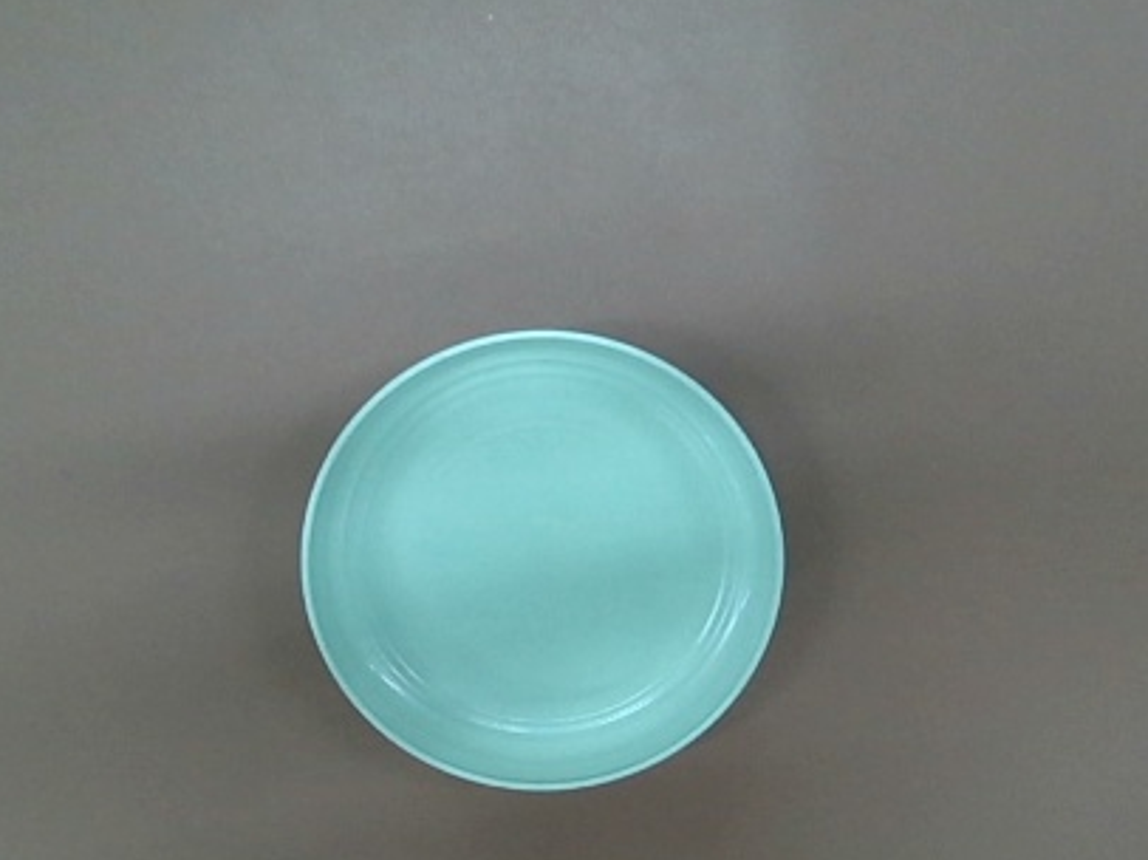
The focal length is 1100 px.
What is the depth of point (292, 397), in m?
0.454
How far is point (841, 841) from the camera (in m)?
0.518
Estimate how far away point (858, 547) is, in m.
0.480
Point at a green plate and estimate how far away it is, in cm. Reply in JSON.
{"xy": [544, 553], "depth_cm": 47.1}
